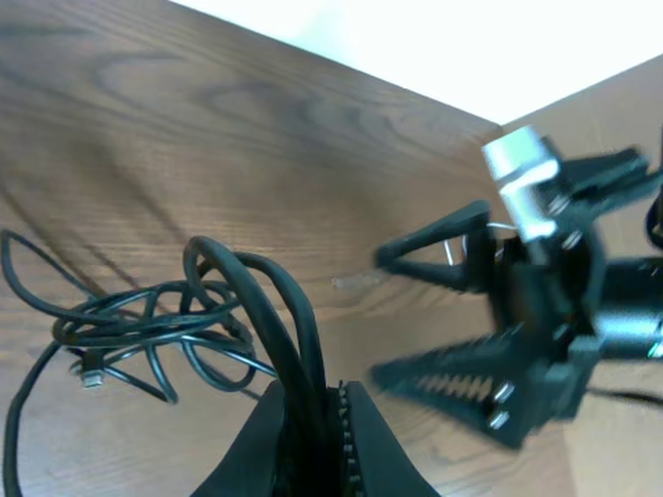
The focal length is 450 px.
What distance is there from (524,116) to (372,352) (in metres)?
0.64

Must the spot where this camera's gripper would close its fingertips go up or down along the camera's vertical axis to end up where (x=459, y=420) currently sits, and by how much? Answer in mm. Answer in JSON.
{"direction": "down", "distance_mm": 49}

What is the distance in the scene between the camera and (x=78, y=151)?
0.37 meters

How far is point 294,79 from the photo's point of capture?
1.849 feet

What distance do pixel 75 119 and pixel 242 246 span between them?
18.7 centimetres

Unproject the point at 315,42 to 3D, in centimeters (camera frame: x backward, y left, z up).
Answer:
(-57.7, 2.1, 26.7)

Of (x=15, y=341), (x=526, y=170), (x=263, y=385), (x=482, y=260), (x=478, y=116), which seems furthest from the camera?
(x=478, y=116)

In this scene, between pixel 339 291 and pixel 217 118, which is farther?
pixel 339 291

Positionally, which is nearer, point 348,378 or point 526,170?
point 526,170

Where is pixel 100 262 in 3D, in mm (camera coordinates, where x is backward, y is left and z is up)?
(-363, 191, -12)

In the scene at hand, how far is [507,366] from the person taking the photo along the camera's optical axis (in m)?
0.19

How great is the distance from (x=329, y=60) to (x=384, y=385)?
51.4cm

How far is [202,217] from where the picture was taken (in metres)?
0.43

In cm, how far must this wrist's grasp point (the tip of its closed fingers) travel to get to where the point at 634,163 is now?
19.1

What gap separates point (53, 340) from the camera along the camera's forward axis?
1.076 ft

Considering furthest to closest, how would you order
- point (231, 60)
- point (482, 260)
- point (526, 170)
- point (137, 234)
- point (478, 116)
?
point (478, 116) → point (231, 60) → point (137, 234) → point (482, 260) → point (526, 170)

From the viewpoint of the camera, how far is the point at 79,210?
0.36m

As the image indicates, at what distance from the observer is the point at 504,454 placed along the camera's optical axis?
708 millimetres

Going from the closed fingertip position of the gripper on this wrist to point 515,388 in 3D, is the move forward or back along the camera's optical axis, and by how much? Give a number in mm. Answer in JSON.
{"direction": "forward", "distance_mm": 101}

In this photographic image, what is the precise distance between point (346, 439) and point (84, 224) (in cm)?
35.7

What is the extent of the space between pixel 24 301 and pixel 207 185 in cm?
19.1

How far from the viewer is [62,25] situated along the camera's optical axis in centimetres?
38.0

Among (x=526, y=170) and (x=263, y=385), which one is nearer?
(x=526, y=170)

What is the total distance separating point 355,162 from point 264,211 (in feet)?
0.59

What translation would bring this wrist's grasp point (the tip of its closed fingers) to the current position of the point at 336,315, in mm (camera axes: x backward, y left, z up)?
(-433, -9, -45)

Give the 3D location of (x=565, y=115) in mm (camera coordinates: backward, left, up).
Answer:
(-858, -443, 253)

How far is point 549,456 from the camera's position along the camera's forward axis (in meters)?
0.80
